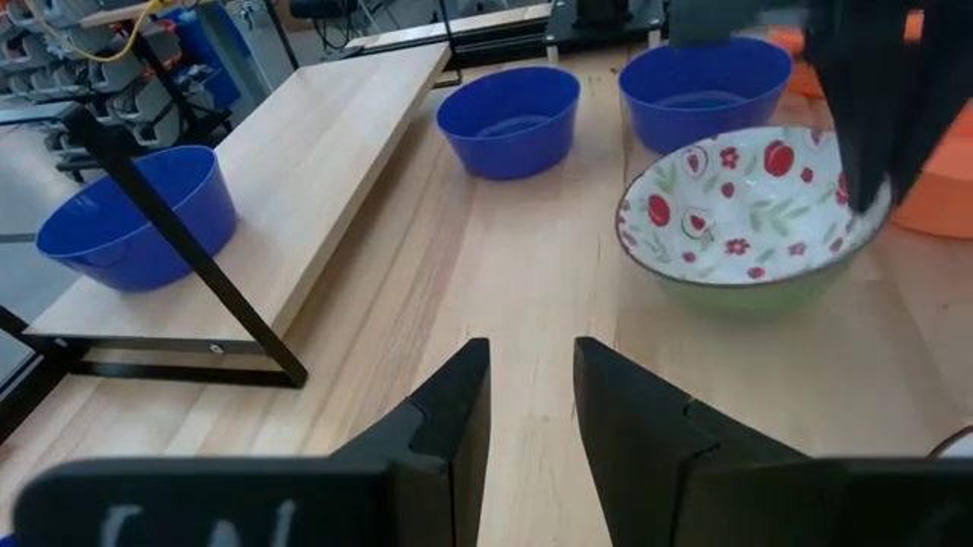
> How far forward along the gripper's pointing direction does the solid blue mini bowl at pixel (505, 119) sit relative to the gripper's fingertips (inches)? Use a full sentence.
Only counting the approach direction, the solid blue mini bowl at pixel (505, 119) is forward of the fingertip plane by 15.2 in.
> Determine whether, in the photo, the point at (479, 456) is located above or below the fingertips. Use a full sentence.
The point at (479, 456) appears below the fingertips in the photo.
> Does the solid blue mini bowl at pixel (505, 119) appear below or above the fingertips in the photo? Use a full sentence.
The solid blue mini bowl at pixel (505, 119) appears above the fingertips in the photo.
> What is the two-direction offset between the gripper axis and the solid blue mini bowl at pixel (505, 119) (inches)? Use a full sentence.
The sideways and vertical offset from the gripper's axis to the solid blue mini bowl at pixel (505, 119) is 0.1 in to the right and 1.6 in up.
